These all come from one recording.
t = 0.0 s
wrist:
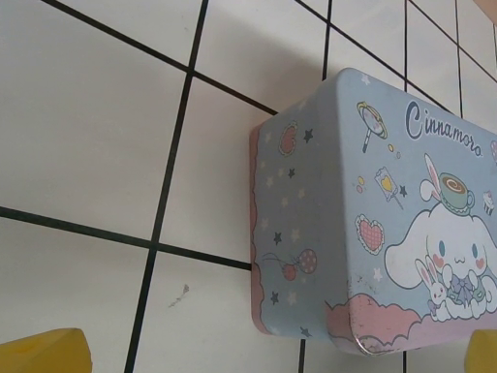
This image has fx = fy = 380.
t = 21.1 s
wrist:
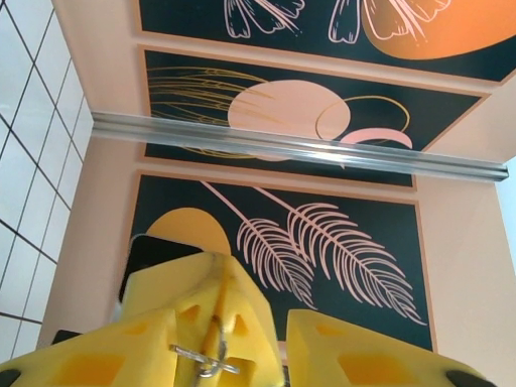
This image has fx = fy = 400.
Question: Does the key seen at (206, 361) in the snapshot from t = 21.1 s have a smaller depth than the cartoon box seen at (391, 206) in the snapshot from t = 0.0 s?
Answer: Yep.

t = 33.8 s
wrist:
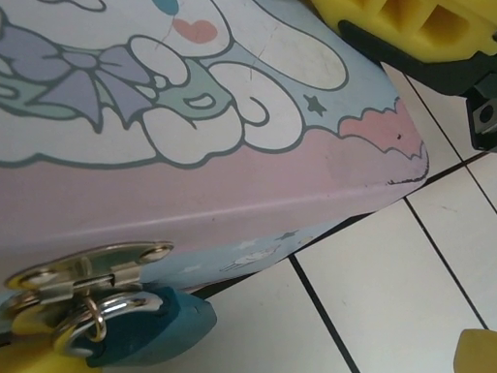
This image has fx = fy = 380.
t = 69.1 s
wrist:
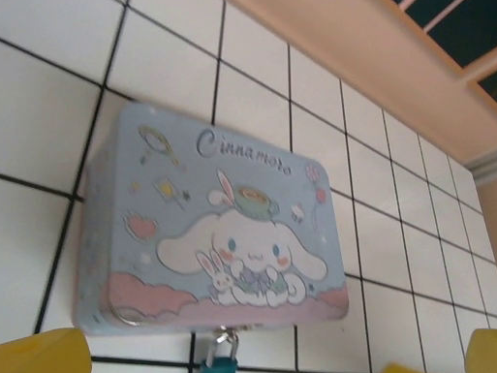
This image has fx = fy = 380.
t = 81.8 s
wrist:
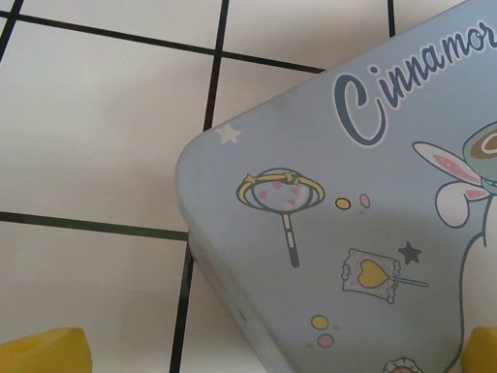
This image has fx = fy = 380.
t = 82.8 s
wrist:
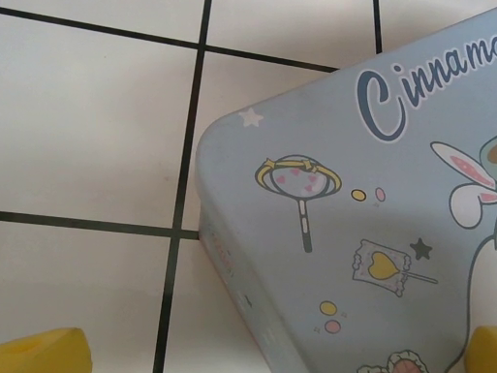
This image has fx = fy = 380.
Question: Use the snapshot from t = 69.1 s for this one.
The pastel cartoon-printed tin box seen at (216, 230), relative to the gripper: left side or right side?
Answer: left

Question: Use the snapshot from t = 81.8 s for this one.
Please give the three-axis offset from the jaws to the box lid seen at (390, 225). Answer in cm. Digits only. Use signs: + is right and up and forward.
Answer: 2.9, 2.4, 1.8

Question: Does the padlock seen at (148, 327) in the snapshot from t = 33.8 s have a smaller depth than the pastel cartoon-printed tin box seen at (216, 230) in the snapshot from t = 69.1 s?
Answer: Yep.

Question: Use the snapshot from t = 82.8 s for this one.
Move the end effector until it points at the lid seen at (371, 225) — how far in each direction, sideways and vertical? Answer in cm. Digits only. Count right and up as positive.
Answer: 2.4, 2.4

